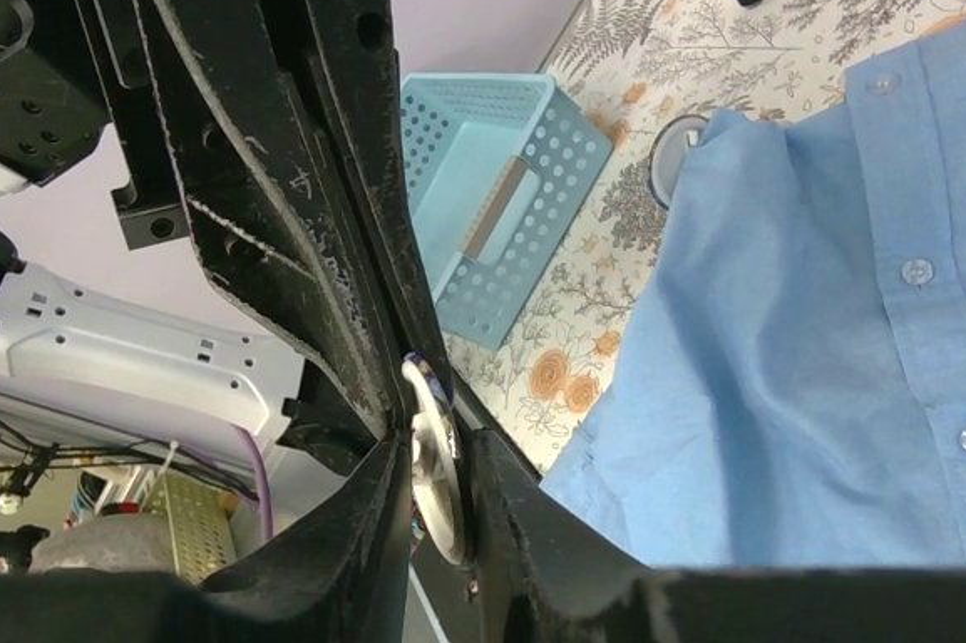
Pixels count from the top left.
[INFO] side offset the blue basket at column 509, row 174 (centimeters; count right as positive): +4.7
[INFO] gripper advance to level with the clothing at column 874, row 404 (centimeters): 8.9
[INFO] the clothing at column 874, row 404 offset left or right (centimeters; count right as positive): +17.3
